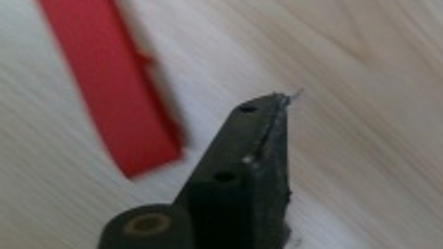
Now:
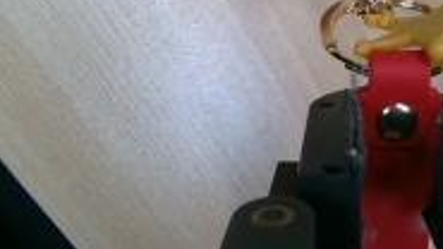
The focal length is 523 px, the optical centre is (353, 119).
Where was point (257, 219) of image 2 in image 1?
on the gripper
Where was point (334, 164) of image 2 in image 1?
on the gripper
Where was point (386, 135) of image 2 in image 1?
moved
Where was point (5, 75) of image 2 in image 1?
out of view
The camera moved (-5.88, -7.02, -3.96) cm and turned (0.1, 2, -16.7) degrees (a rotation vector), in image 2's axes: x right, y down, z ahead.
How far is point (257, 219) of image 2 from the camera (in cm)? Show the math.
In image 1: it moves with the camera, so can't triangulate
Depth by eye ≈ 7.3 cm
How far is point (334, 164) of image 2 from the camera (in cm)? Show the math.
In image 1: it moves with the camera, so can't triangulate
Depth by eye ≈ 8.1 cm
